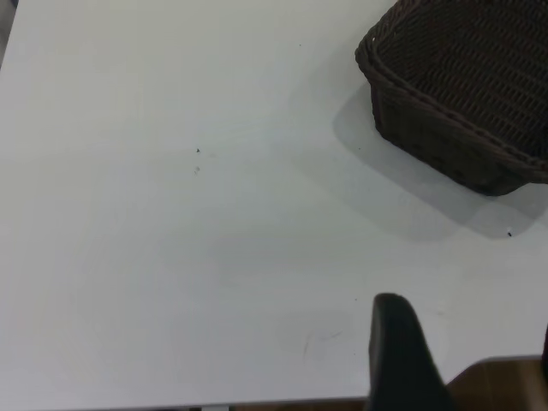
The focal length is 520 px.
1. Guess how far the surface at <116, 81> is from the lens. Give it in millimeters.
approx. 543 mm
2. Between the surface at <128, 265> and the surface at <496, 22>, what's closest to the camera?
the surface at <128, 265>
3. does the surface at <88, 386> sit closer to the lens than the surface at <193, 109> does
yes
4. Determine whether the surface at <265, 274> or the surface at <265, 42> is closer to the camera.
the surface at <265, 274>
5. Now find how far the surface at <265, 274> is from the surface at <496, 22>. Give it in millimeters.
approx. 354 mm
